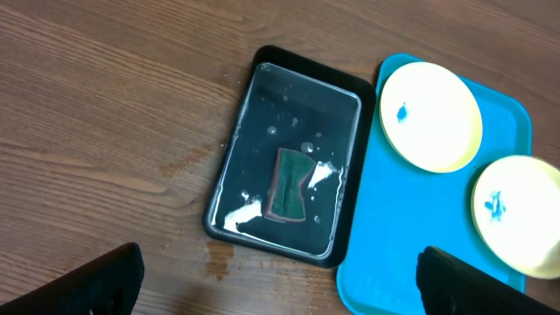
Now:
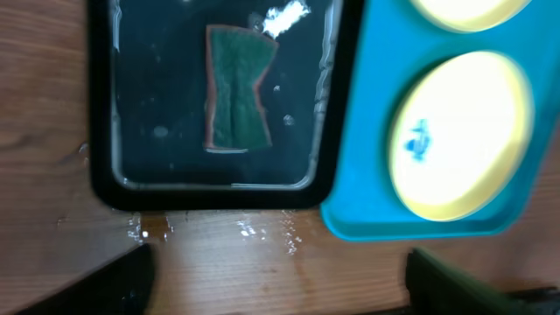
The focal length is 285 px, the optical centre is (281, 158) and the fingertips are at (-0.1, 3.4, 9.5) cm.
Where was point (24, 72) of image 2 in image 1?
[182, 157]
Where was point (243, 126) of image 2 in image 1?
[291, 202]
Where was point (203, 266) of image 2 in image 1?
[240, 312]
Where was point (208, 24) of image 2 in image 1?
[280, 147]
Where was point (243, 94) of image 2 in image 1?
[293, 184]
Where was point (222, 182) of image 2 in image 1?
[270, 240]
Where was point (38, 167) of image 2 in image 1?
[166, 209]
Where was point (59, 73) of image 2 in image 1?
[198, 160]
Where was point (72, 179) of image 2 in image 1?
[180, 221]
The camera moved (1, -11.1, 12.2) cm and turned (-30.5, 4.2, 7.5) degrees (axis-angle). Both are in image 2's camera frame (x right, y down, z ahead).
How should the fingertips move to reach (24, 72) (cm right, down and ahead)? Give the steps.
Same point in image 1: (182, 157)
Lens distortion: small
With the camera's turn undone = (182, 157) rotated by (30.5, -4.2, -7.5) degrees = (130, 5)
Shift in x = 130 - 24 = 106 px
Pixels from centre = 130 - 281 = -151 px
Depth = (focal length · move right - pixels from centre · move ahead) / shift = (285 · 1 - (-151) · 12.2) / 106 = (285 - (-1842.2)) / 106 = 2127.2 / 106 = 20.1 cm
Right of the camera ≈ -18.3 cm
Down from the camera ≈ -6.1 cm
Offset = (right, down, depth) - fingertips = (-18.3, -6.1, 20.1) - (-0.1, 3.4, 9.5) = (-18.2, -9.5, 10.6) cm
Would the fingertips close on that exact spot? no
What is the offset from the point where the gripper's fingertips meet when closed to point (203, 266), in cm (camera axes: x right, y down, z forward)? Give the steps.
Same point in image 1: (240, 312)
Lens distortion: small
With the camera's turn undone = (240, 312) rotated by (30.5, -4.2, -7.5) degrees = (233, 153)
Shift in y = 153 - 266 = -113 px
Pixels from centre = 153 - 158 = -5 px
Depth = (focal length · move down - pixels from centre · move ahead) / shift = (285 · (-11.1) - (-5) · 12.2) / (-113) = (-3163.5 - (-61)) / (-113) = -3102.5 / (-113) = 27.5 cm
Right of the camera = (x - centre x) · depth / focal length = (203 - 281) · 27.5 / 285 = -7.5 cm
Down from the camera = (y - centre y) · depth / focal length = (266 - 158) · 27.5 / 285 = 10.4 cm
Offset = (right, down, depth) - fingertips = (-7.5, 10.4, 27.5) - (-0.1, 3.4, 9.5) = (-7.4, 7.0, 18.0) cm
Would the fingertips close on that exact spot? no
